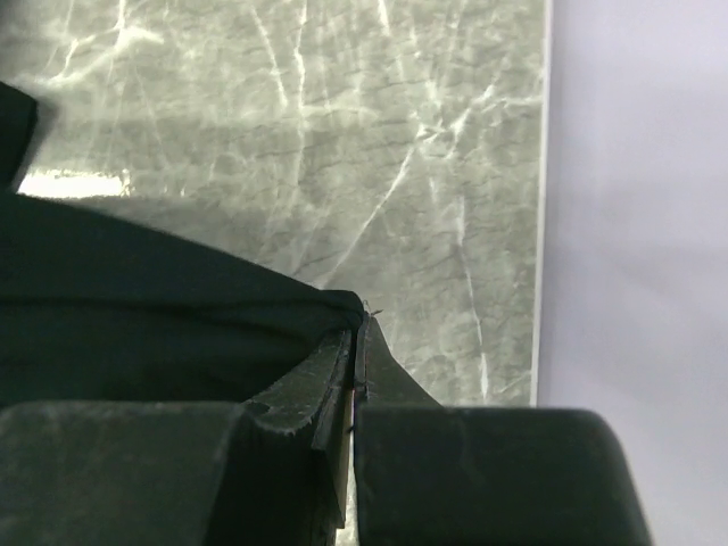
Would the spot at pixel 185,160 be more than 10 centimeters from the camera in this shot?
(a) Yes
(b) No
(a)
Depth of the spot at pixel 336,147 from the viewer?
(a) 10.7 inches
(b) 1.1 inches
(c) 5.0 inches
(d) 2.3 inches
(a)
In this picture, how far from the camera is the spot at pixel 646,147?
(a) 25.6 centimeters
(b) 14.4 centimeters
(a)
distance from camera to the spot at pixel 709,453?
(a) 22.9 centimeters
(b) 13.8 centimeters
(a)
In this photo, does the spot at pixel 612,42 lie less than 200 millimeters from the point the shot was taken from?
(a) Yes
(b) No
(b)
